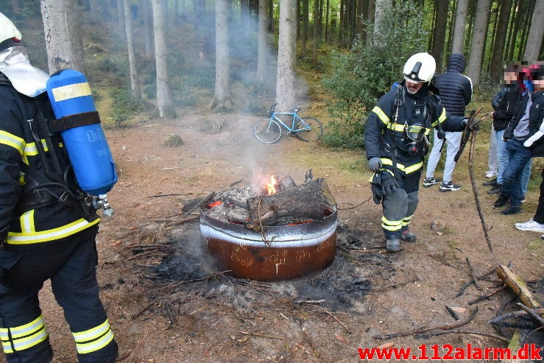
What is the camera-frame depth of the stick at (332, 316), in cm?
353.7
